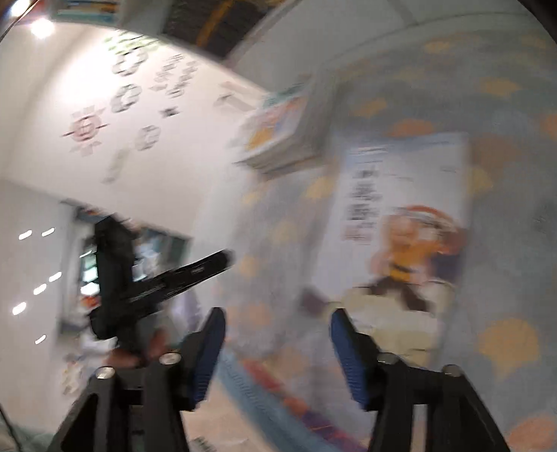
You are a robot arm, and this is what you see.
**Question:** Based on this photo, what's the distance between the spot at (165, 156) and the book at pixel (402, 228)? Answer in inches.
**Answer:** That's roughly 62.8 inches.

**Question:** Which of the two, the spot at (167, 104) or the spot at (386, 319), is further from the camera?
**Answer:** It would be the spot at (167, 104).

**Question:** Of the spot at (188, 224) and the book at pixel (402, 228), which is a longer way from the camera?
**Answer:** It would be the spot at (188, 224).

**Question:** Estimate the camera's range to the spot at (282, 155). Answer in inches.
**Answer:** 14.7 inches from the camera.

**Question:** I'm checking: the spot at (139, 195) further than 30 inches from the camera?
**Answer:** yes

**Question:** Distance of the spot at (282, 155) relative to the spot at (188, 224)? Answer in inches.
**Answer:** 53.1 inches

**Question:** What is the distance between the camera and the spot at (415, 111)? Answer in inches.
**Answer:** Close to 8.8 inches.

**Question:** How far does the camera sit from the spot at (165, 156)? Answer in inches.
**Answer:** Somewhere near 56.1 inches.

